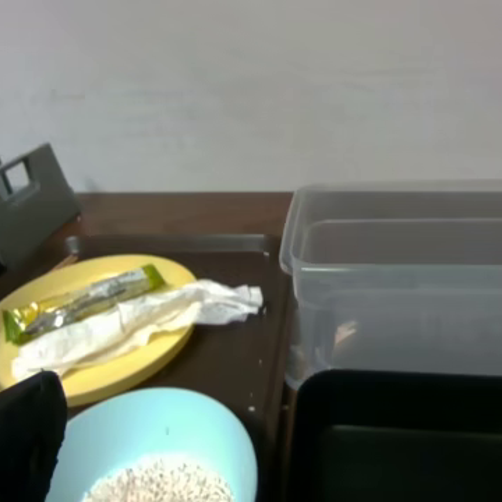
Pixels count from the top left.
Of left or right, which half of the picture lacks the part of the light blue bowl @ <154, 420>? -> Right
With pixel columns counted from the left edge, is the centre column minus the yellow plate @ <95, 382>'s column positive or negative? -> Positive
